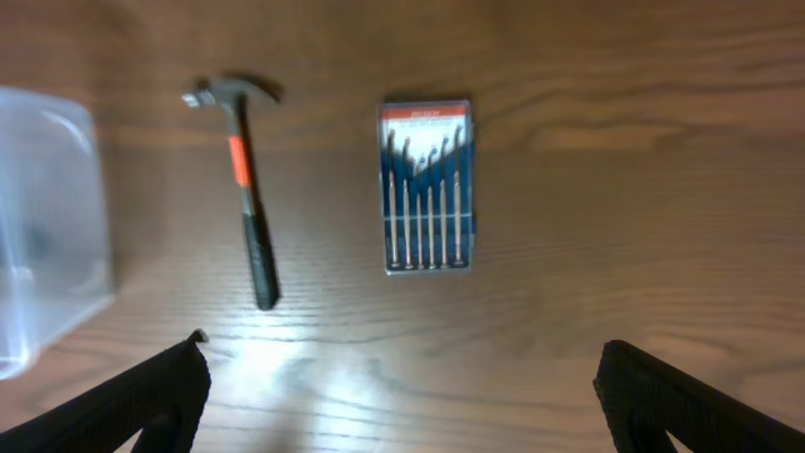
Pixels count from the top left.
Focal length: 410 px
Before approaching the hammer, how far must I move horizontally and vertically to be lined up? Measure in millimetres. Tell me briefly. 132 mm left and 36 mm up, then it's aligned.
Forward distance along the tool axis, fingertips to the hammer? Measure in millimetres. Tell me briefly. About 240 mm.
